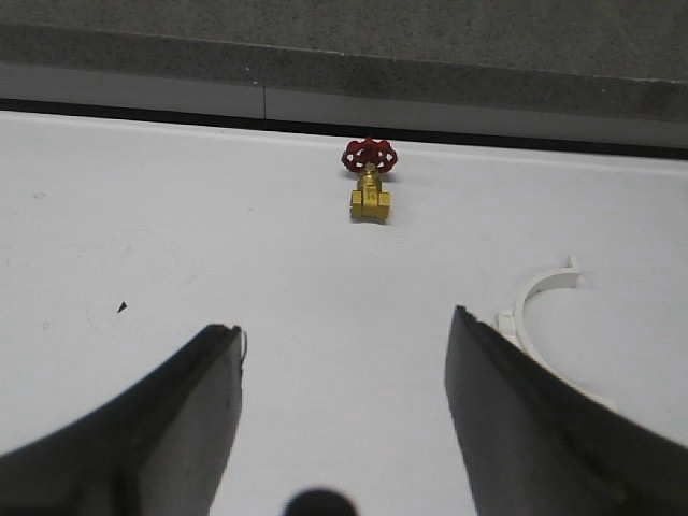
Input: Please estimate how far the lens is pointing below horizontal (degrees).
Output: 50
